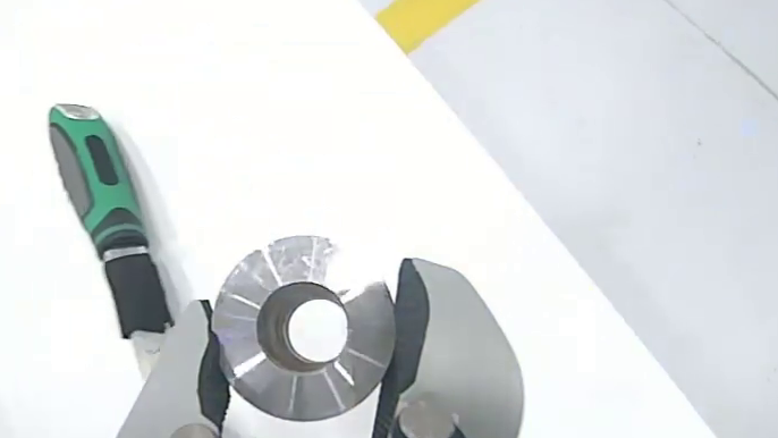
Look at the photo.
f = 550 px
- camera range to the green-and-grey rubber handle: 23.7 centimeters.
- the green-and-grey rubber handle measured width: 2.3 centimeters.
